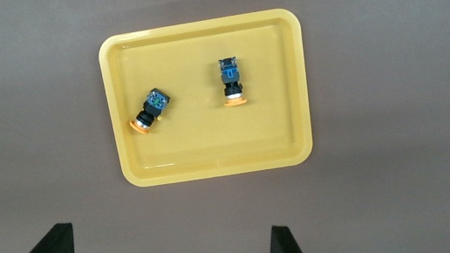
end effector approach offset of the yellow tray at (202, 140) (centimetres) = 44
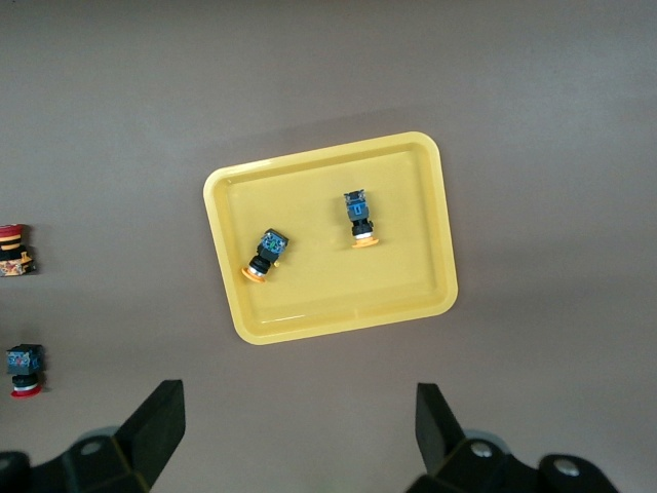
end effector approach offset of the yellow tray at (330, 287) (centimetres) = 44
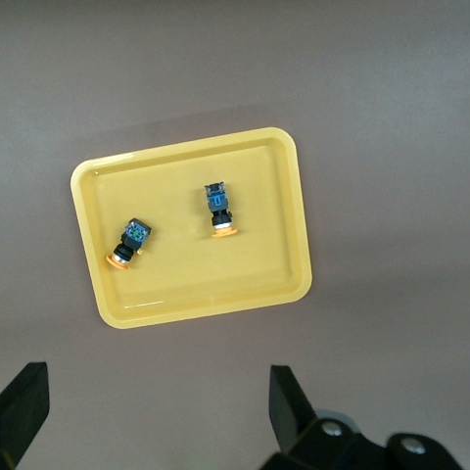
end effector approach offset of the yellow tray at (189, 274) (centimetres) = 44
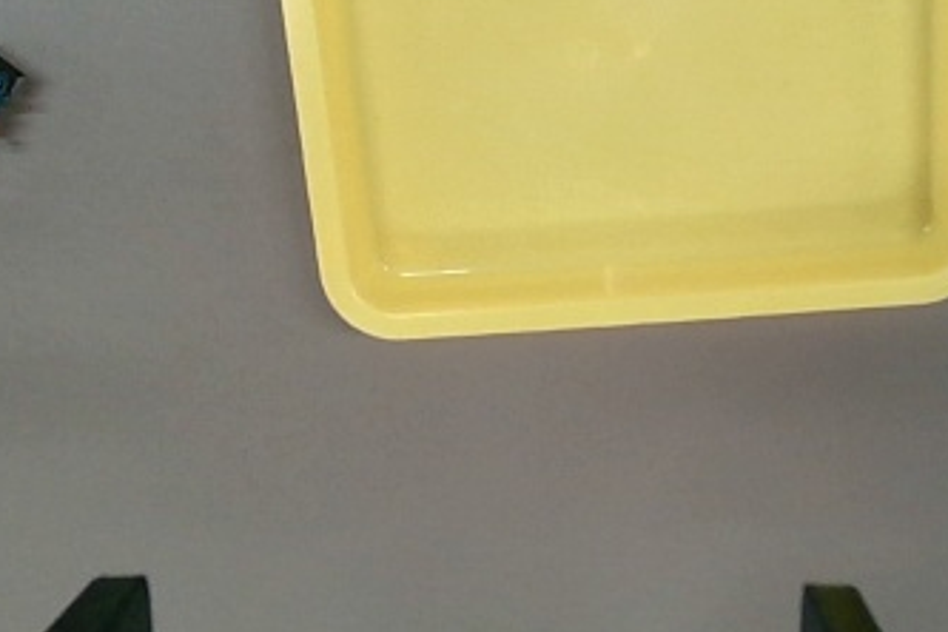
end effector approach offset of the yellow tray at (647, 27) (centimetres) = 39
